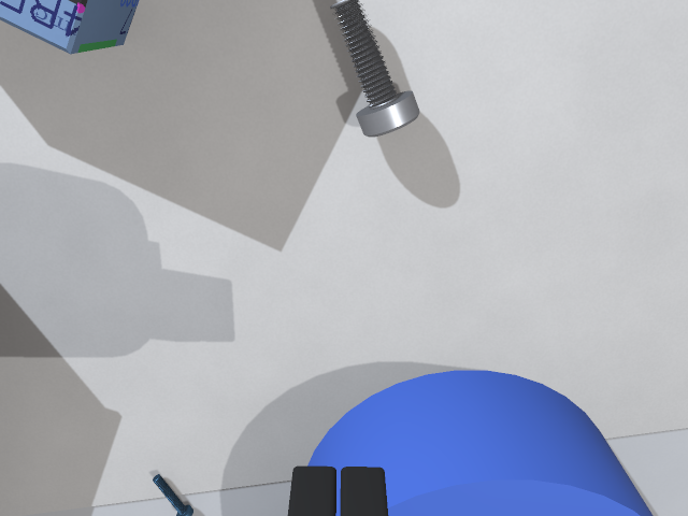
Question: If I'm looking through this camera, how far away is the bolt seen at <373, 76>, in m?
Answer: I'd estimate 0.146m.

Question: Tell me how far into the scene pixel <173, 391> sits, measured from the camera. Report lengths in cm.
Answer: It's 19.3cm away.

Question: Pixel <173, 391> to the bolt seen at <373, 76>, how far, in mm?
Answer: Close to 115mm.

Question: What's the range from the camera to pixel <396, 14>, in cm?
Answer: It's about 15.1cm away.

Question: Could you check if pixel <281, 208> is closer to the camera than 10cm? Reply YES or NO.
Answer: NO.

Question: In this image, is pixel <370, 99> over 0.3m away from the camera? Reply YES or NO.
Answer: NO.

